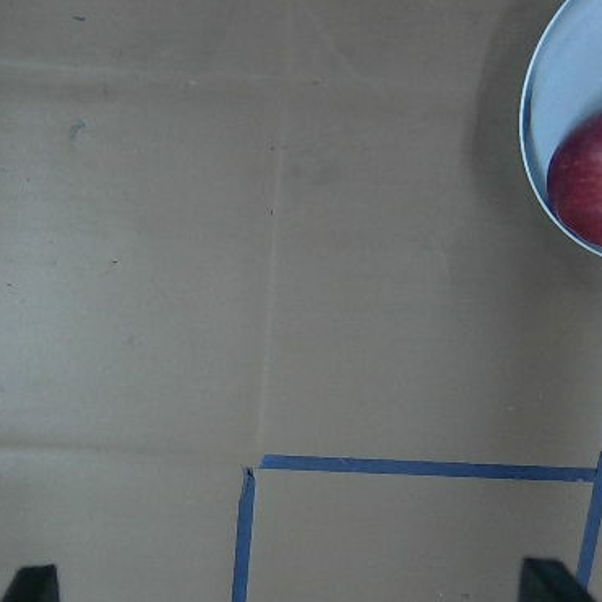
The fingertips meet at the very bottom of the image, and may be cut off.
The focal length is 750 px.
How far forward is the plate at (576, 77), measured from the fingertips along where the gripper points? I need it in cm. That'd be 29.2 centimetres.
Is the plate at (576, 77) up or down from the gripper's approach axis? It's up in the gripper's frame.
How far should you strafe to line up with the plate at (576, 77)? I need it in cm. Probably 18.5 centimetres to the right.
